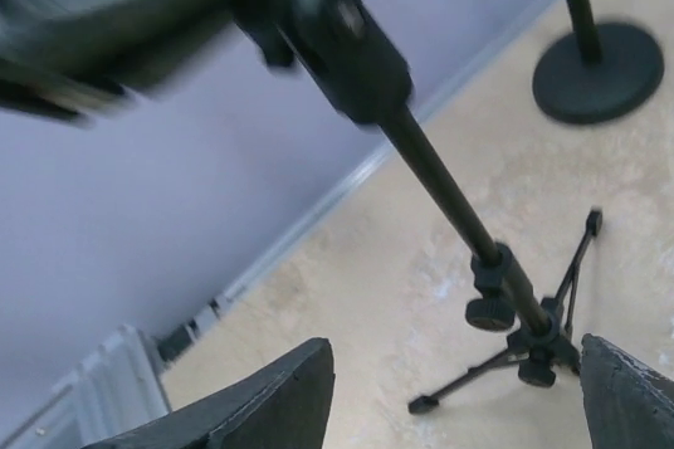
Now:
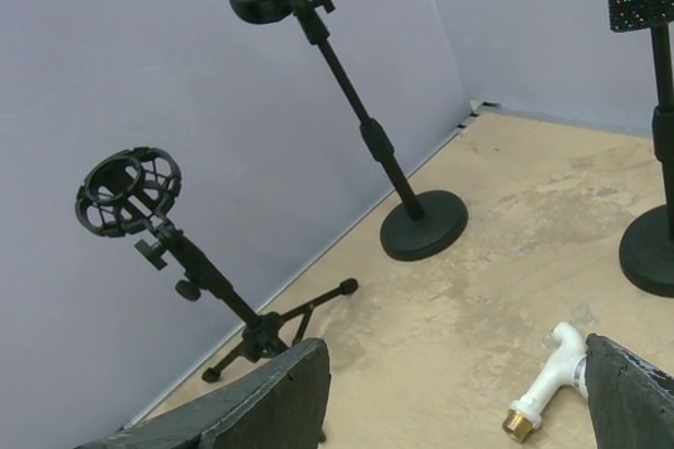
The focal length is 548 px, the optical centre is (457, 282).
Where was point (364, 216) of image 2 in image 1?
[502, 46]
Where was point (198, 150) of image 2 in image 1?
out of view
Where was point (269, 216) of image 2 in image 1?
hidden
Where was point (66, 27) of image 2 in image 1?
out of view
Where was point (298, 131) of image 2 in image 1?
out of view
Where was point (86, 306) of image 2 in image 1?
[159, 162]
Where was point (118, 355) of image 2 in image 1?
[203, 219]
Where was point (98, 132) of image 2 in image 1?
out of view
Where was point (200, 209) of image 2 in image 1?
hidden
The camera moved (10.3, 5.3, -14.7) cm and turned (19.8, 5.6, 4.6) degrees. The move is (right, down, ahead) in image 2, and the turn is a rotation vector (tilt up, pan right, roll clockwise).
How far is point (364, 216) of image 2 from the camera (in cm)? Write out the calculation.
Same point in image 1: (502, 46)
Lens distortion: small
Without the rotation = (502, 46) rotated by (-19.8, -5.6, -4.6) degrees = (436, 248)
Shift in x = 436 - 364 = 72 px
Pixels from centre = 436 - 457 = -21 px
Depth = (focal length * move right - pixels from centre * move ahead) / shift = (548 * 10.3 - (-21) * (-14.7)) / 72 = (5644.4 - 308.7) / 72 = 5335.7 / 72 = 74.1 cm
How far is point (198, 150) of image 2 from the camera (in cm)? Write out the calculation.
Same point in image 1: out of view, so can't triangulate
Estimated depth ≈ 62.0 cm
